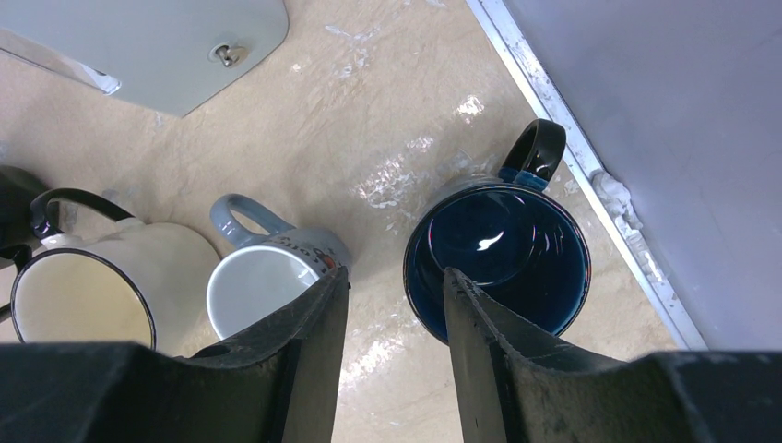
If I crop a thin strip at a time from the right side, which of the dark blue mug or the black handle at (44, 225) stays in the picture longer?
the black handle
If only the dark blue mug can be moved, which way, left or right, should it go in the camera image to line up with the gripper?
left
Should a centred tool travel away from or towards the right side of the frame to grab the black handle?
away from
